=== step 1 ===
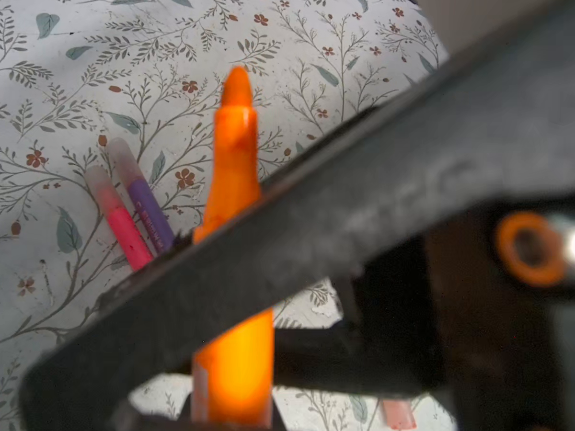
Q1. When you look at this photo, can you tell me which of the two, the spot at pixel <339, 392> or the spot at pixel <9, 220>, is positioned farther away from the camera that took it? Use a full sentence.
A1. Of the spot at pixel <339, 392> and the spot at pixel <9, 220>, the one sitting further away is the spot at pixel <9, 220>.

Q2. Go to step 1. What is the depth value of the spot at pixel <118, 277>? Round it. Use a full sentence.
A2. The range from the camera to the spot at pixel <118, 277> is 8 inches.

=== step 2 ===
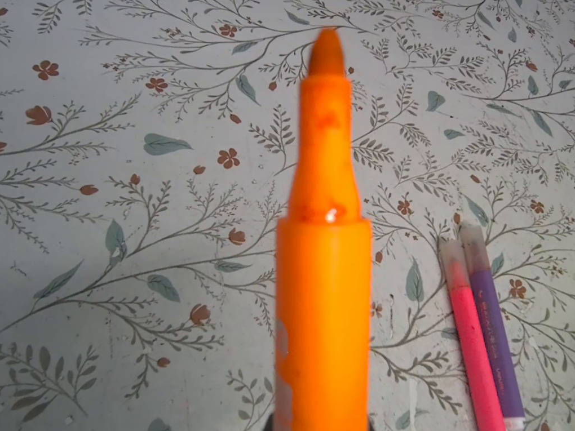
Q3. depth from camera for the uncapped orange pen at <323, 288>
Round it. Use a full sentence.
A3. The uncapped orange pen at <323, 288> sits 2 inches from the camera.

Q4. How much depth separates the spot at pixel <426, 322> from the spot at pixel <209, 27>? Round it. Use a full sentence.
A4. The spot at pixel <209, 27> is farther from the camera than the spot at pixel <426, 322> by 3 inches.

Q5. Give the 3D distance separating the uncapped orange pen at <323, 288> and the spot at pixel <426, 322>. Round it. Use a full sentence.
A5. The distance separating the uncapped orange pen at <323, 288> and the spot at pixel <426, 322> is roughly 9 inches.

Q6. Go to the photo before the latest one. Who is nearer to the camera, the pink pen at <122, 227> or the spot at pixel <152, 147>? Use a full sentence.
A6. Between the spot at pixel <152, 147> and the pink pen at <122, 227>, the nearer to the camera turns out to be the pink pen at <122, 227>.

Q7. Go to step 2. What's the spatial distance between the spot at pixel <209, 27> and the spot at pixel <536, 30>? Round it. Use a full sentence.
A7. The segment joining the spot at pixel <209, 27> and the spot at pixel <536, 30> has a length of 17 inches.

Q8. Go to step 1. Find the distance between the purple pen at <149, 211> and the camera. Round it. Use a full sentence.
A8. Seen from the camera, the purple pen at <149, 211> lies at a depth of 8 inches.

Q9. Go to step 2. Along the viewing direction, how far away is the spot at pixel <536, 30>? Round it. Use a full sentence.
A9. The spot at pixel <536, 30> is at a depth of 19 inches.

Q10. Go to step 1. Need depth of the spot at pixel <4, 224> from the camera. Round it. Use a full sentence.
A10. The spot at pixel <4, 224> lies at roughly 7 inches from the camera.

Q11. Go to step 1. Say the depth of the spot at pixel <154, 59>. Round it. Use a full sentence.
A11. The z-distance from the camera to the spot at pixel <154, 59> is 11 inches.

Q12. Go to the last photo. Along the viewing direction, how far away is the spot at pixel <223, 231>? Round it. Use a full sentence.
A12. By my estimate, the spot at pixel <223, 231> is 10 inches from the camera.

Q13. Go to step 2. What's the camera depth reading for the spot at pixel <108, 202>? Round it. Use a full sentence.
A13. Looking through the camera, the spot at pixel <108, 202> is about 10 inches away.

